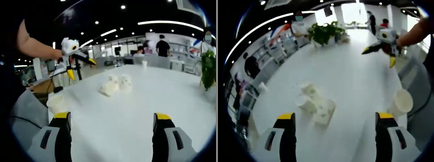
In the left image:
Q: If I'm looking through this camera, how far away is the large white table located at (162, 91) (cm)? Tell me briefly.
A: About 32 centimeters.
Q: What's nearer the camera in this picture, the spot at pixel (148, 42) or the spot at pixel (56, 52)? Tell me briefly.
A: Closer: the spot at pixel (56, 52)
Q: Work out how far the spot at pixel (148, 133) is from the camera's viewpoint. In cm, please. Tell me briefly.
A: Roughly 14 centimeters.
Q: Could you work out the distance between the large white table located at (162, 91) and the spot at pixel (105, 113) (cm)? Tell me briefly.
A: Approximately 32 centimeters.
